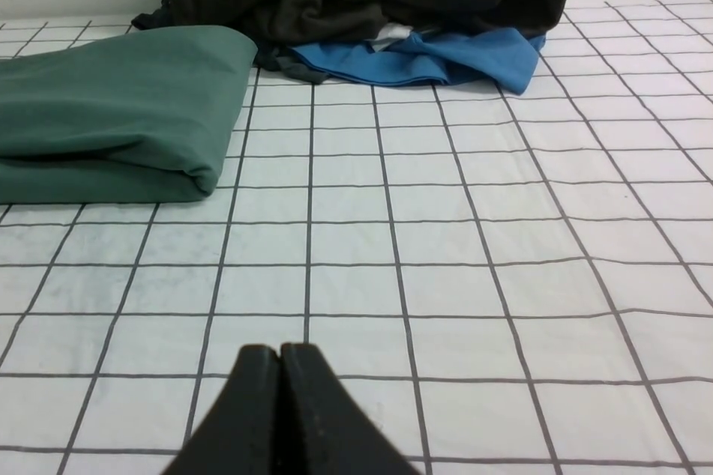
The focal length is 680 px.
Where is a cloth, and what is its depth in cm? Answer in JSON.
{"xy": [450, 58], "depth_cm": 53.4}
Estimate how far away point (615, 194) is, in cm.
40.7
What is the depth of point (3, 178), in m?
0.434
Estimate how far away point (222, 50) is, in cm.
53.1
